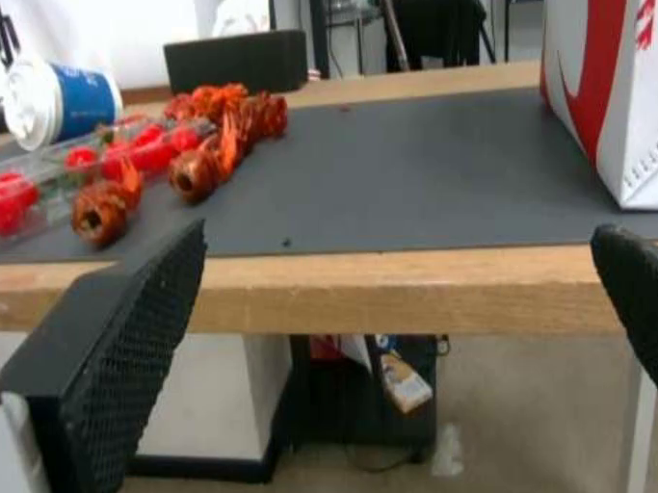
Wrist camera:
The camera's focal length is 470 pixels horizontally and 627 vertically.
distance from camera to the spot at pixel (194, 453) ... 1301 mm
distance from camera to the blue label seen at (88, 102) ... 645 mm
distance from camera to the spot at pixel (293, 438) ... 1294 mm
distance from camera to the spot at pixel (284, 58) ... 808 mm
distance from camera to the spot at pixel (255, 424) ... 1231 mm
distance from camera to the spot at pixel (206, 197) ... 378 mm
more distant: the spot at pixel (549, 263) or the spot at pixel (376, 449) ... The spot at pixel (376, 449)
